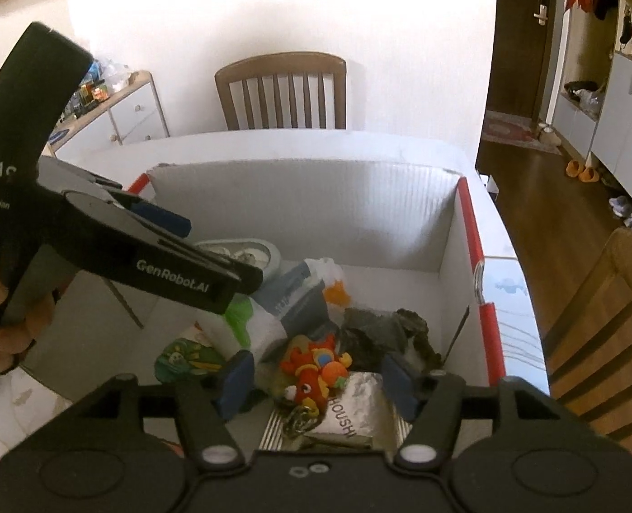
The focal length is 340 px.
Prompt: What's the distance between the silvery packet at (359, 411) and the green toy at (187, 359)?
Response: It's about 0.123 metres.

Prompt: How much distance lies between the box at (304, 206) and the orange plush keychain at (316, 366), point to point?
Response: That's roughly 0.146 metres.

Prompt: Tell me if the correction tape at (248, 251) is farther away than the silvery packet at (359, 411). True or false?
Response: True

